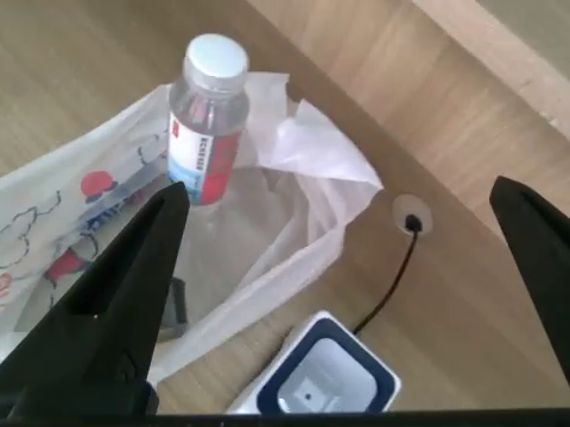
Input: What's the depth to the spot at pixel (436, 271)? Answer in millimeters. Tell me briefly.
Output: The spot at pixel (436, 271) sits about 469 mm away.
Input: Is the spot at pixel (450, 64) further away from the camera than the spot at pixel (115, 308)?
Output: Yes
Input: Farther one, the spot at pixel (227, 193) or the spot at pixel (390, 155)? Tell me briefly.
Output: the spot at pixel (390, 155)
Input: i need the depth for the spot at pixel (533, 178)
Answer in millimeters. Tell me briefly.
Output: About 407 mm.
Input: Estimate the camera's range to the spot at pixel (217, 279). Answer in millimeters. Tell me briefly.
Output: The depth is 380 mm.
